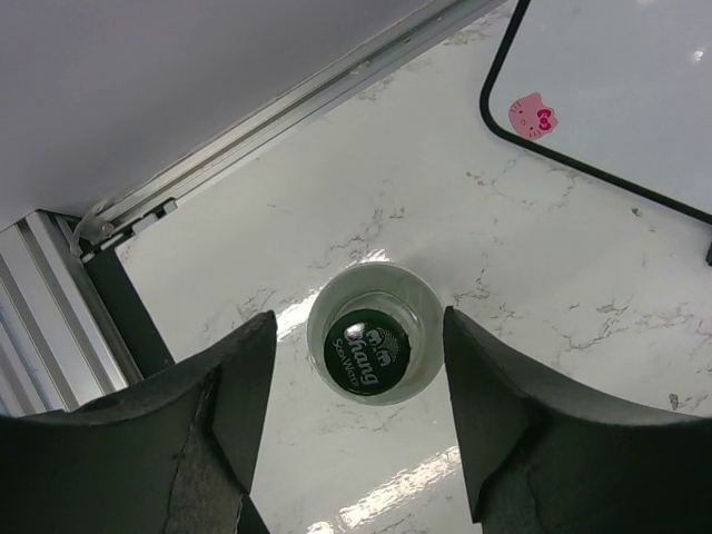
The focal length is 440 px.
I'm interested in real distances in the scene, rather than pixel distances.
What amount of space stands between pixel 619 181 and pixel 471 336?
0.216 meters

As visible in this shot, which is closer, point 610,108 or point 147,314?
point 610,108

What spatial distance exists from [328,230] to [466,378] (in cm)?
20.9

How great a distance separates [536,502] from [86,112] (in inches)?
12.23

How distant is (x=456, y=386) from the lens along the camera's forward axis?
12.4 centimetres

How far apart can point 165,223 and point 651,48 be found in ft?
1.039

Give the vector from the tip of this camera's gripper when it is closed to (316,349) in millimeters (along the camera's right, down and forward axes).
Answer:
(-17, 15, 32)

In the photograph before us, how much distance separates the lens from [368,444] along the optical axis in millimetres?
297

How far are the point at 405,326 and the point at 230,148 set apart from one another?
0.786 ft

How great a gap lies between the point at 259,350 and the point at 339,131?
0.220m

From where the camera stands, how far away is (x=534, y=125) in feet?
0.880

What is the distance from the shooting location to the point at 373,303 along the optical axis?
0.155 m

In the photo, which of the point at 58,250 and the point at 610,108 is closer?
the point at 610,108

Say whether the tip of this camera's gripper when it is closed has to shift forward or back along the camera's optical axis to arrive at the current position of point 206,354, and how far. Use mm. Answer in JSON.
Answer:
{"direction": "back", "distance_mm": 43}

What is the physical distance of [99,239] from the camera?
33.9 centimetres

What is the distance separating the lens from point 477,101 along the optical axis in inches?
11.91

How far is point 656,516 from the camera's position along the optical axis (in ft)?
0.146

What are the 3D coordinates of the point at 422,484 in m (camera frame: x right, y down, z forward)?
(0.040, 0.146, 0.293)

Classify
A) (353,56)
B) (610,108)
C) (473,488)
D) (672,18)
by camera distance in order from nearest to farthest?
(473,488) < (672,18) < (610,108) < (353,56)

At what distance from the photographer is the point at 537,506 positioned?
0.227 ft

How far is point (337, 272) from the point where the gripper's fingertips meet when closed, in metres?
0.158

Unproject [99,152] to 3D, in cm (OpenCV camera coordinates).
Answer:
(-18.6, -8.2, 30.6)

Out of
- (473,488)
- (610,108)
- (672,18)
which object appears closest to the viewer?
(473,488)

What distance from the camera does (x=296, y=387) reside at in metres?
0.304

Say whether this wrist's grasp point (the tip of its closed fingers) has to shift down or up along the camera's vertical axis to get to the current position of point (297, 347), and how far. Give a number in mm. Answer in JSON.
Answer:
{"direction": "down", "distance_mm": 37}

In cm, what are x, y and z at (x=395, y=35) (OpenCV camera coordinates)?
(2.4, -17.1, 31.7)

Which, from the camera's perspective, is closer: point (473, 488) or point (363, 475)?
point (473, 488)
